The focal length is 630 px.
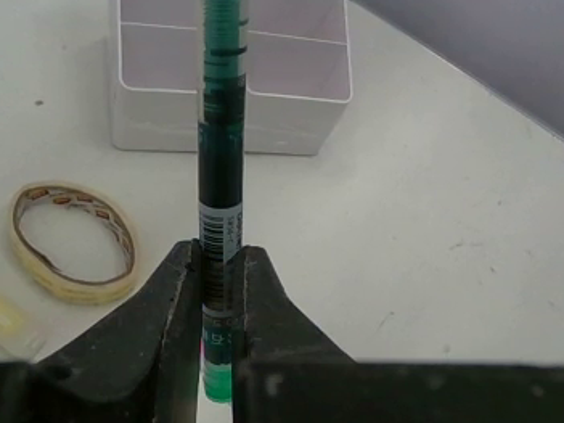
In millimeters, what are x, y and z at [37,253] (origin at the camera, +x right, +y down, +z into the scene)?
(-162, 28, 409)

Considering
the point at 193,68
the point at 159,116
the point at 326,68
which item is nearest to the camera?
the point at 159,116

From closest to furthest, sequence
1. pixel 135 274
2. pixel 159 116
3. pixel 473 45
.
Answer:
pixel 135 274 < pixel 159 116 < pixel 473 45

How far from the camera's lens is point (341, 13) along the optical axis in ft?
1.768

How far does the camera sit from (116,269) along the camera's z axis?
439mm

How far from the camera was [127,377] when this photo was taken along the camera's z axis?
7.3cm

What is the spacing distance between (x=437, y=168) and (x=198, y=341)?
0.502m

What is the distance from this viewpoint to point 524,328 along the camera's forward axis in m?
0.526

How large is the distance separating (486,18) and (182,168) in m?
0.421

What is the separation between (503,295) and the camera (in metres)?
0.540

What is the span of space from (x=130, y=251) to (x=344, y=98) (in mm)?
217

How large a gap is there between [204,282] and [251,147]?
0.401 m

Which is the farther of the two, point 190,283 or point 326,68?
point 326,68

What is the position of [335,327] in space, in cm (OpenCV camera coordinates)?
(3.8, 8.5, 47.0)

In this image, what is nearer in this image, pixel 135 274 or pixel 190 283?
pixel 190 283

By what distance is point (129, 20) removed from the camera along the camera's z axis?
0.508 meters

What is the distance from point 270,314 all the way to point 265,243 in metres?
0.395

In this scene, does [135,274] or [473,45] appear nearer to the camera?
[135,274]

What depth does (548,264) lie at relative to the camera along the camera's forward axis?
1.896 ft

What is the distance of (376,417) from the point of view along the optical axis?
0.033 metres

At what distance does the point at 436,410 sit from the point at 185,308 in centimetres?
8.2

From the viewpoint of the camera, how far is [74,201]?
455mm

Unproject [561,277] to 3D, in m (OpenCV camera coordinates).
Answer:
(0.247, 0.058, 0.573)
